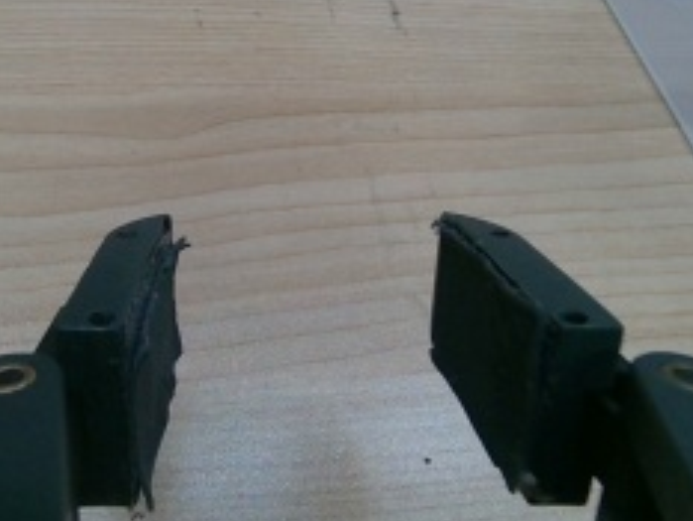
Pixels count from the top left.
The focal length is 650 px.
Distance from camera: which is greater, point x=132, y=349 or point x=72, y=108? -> point x=72, y=108
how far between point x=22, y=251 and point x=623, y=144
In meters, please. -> around 0.17 metres
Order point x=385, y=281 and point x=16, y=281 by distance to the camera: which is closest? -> point x=16, y=281
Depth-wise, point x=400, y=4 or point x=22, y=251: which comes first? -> point x=22, y=251
